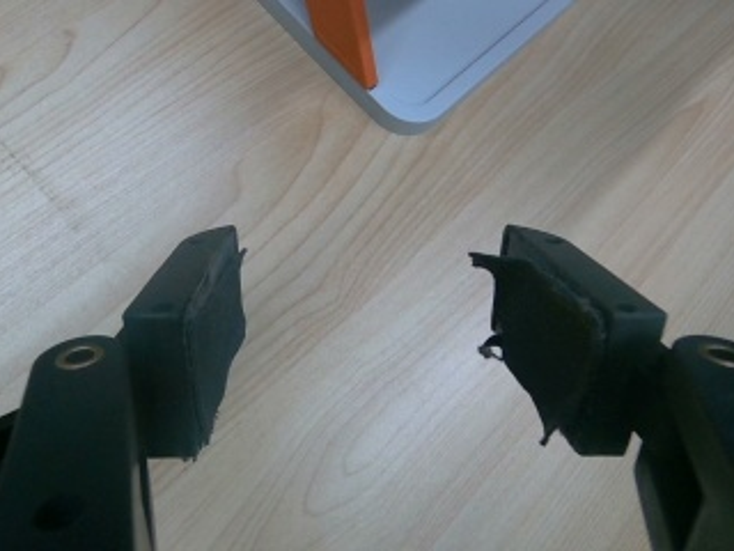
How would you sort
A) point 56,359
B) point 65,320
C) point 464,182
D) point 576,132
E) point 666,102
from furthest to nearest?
point 666,102 → point 576,132 → point 464,182 → point 65,320 → point 56,359

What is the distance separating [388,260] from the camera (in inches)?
9.03

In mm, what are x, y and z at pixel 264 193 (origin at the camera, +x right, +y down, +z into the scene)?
(-46, -37, 221)

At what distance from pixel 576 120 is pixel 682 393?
24.6 centimetres

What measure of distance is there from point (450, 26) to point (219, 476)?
0.802 ft

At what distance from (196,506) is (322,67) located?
8.04 inches

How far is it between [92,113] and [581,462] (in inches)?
10.54

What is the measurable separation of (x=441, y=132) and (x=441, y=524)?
18.2 centimetres

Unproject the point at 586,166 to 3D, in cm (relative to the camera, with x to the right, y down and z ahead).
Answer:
(11.7, -5.9, 27.5)

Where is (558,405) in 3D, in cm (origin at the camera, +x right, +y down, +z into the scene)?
(3.3, 2.3, 9.0)

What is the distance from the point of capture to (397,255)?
0.231 meters

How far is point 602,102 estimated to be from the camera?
11.40 inches

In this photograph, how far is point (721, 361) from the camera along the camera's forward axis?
73 millimetres

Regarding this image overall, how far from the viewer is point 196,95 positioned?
0.223m

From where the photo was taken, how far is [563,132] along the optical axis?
276 mm

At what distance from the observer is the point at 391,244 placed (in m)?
0.232

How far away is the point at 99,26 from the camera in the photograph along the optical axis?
0.718 feet

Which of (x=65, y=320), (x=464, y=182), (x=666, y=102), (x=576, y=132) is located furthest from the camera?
(x=666, y=102)

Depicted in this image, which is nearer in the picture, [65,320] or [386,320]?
[65,320]

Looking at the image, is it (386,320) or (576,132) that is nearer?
(386,320)

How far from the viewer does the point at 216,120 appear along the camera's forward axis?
223mm

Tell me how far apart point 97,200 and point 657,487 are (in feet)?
0.685

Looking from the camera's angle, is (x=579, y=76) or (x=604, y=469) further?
(x=579, y=76)
